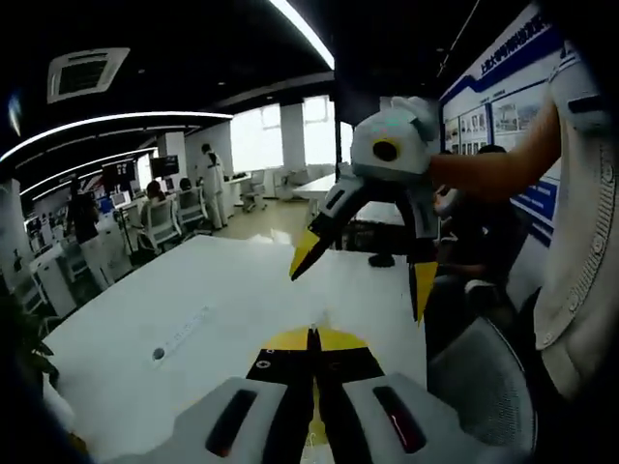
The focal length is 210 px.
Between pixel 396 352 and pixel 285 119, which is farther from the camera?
pixel 285 119

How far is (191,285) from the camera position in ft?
2.105

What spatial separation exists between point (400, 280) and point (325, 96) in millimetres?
5012

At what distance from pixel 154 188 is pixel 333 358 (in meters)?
2.767

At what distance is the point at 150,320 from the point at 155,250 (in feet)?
7.174

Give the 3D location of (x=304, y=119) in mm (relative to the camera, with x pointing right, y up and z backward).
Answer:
(-234, 2773, -4498)

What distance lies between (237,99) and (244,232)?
3247 mm

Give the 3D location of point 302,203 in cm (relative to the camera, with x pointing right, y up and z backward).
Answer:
(-28.0, 70.0, -497.7)

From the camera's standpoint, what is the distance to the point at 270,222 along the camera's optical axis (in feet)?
12.277

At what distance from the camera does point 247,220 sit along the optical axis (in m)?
3.984

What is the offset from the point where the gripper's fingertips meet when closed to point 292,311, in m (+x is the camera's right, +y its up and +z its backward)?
(-0.055, -0.167, -0.405)

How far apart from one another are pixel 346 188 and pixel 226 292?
570 mm

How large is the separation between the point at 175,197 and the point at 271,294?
288.0cm

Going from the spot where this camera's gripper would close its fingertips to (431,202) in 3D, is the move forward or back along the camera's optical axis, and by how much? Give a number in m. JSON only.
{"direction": "forward", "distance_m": 0.046}

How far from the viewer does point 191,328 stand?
449 millimetres

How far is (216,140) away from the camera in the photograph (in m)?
5.288

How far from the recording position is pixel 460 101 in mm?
2099

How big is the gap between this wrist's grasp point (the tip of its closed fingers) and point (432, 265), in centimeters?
11.0

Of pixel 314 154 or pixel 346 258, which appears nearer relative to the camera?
pixel 346 258

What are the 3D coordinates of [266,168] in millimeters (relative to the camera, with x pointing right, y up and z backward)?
(-1224, 1644, -5041)

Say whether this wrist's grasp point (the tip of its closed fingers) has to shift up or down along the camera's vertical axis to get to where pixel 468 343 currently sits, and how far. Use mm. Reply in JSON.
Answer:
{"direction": "down", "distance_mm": 150}

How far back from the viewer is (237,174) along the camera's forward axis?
480.4cm

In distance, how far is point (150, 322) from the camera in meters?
0.438

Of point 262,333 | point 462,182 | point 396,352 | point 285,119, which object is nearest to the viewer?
point 462,182

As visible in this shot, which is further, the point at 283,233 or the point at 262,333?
the point at 283,233

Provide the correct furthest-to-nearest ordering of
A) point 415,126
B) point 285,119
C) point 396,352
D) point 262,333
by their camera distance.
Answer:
point 285,119, point 262,333, point 396,352, point 415,126

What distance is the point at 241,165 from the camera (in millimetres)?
5307
